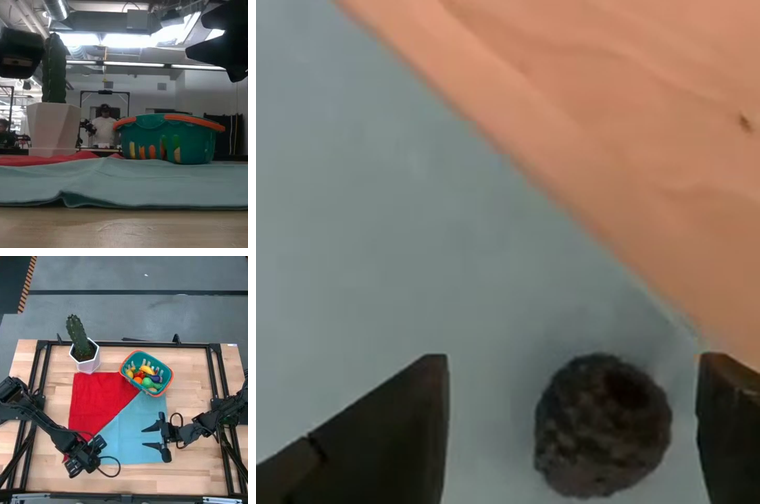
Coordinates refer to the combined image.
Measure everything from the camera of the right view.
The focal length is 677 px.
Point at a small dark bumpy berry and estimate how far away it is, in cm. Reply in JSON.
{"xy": [602, 423], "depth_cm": 11.4}
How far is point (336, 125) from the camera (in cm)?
13.2
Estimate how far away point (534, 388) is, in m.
0.128
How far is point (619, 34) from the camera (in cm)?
12.6
